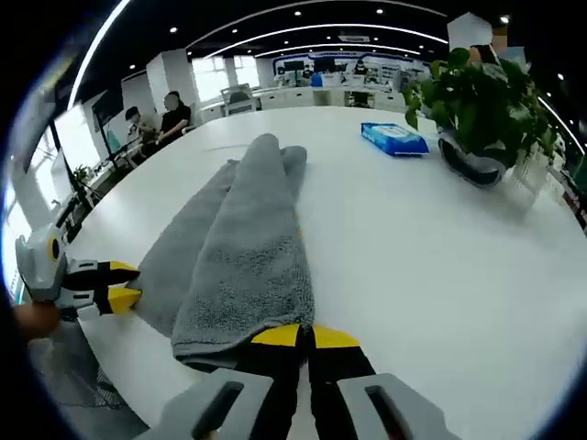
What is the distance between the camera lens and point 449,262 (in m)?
0.165

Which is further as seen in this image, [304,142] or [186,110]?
[186,110]

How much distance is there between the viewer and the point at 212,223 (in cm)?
23.7

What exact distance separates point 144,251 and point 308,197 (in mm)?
264

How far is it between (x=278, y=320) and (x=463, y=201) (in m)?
0.326

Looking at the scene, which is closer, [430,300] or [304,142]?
[430,300]

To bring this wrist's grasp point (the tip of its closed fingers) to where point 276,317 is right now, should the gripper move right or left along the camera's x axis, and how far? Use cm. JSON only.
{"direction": "left", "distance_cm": 2.8}

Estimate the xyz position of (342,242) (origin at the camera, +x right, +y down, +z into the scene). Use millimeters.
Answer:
(43, 8, 202)

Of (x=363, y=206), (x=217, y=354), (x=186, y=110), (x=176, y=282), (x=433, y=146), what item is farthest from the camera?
(x=186, y=110)

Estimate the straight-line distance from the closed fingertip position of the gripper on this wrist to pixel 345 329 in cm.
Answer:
3.2

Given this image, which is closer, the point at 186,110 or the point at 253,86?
the point at 186,110

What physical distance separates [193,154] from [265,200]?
0.494 metres

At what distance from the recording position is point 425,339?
0.119 metres

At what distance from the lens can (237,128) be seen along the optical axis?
656 millimetres

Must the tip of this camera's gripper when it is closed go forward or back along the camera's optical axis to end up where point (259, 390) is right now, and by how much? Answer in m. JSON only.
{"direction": "back", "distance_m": 0.079}

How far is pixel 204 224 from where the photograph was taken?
0.781 ft

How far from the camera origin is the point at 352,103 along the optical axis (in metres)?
4.251

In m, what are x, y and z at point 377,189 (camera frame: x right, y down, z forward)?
(0.112, -0.067, 0.267)

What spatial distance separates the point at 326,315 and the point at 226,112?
298.4cm

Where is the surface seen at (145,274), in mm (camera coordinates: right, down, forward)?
(-199, 51, 182)

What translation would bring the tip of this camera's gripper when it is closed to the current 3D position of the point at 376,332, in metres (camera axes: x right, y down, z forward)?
(0.048, 0.023, 0.005)

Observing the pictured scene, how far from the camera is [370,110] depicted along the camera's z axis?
741mm

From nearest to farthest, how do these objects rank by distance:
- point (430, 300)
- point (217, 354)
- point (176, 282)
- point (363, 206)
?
1. point (217, 354)
2. point (430, 300)
3. point (176, 282)
4. point (363, 206)

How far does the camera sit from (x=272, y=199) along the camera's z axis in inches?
7.83

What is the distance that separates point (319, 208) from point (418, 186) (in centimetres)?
17.4

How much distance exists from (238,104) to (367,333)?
2.933m

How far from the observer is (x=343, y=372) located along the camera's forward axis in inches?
2.43
